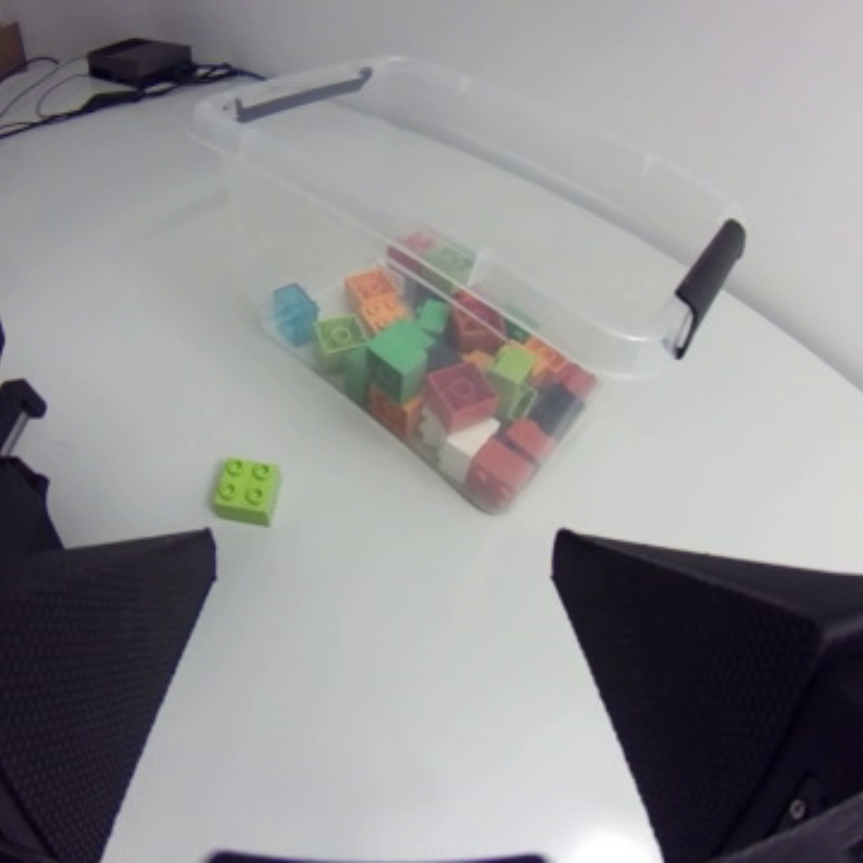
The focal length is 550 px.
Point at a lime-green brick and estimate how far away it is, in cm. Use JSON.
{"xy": [245, 499], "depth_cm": 29.3}
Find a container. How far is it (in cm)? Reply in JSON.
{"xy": [490, 255], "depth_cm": 18.5}
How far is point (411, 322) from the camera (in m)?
0.261
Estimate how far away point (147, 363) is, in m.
0.373
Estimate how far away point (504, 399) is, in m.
0.245
